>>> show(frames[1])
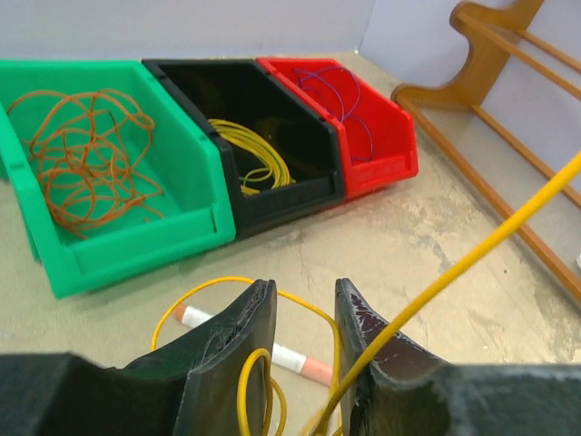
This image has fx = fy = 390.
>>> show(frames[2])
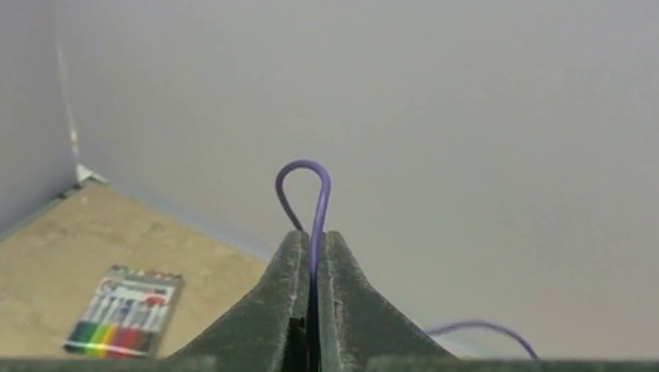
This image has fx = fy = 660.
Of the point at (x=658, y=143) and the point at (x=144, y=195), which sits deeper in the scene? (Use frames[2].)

the point at (x=144, y=195)

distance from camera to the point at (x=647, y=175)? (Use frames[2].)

about 58.7 cm

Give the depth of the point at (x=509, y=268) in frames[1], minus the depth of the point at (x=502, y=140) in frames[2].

-24.4 cm

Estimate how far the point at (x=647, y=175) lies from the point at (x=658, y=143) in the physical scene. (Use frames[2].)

about 3.2 cm

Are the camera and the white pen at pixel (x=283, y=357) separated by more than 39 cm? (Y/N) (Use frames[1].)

N

